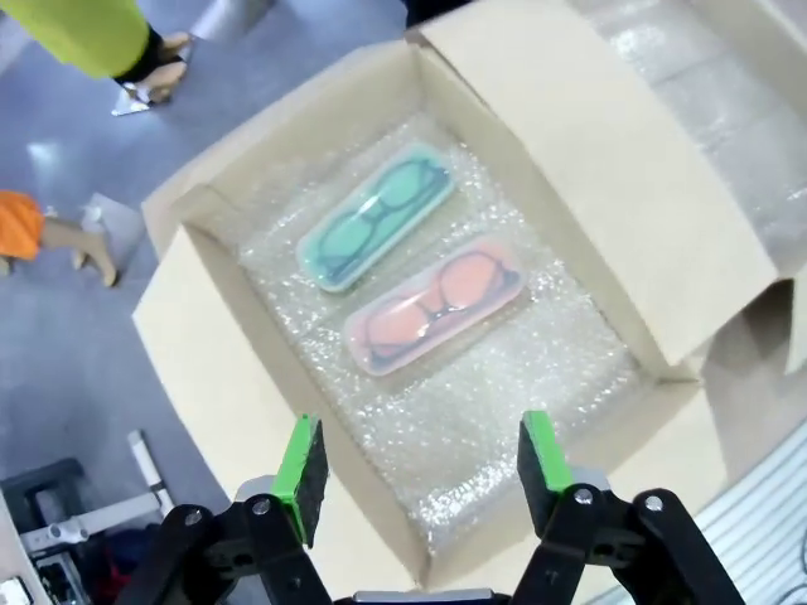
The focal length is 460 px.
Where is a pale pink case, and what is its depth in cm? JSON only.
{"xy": [441, 301], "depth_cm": 41.3}
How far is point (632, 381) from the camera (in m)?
0.379
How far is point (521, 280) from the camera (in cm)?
40.5
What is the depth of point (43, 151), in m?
1.695
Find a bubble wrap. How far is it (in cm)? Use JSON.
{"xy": [547, 353], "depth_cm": 39.4}
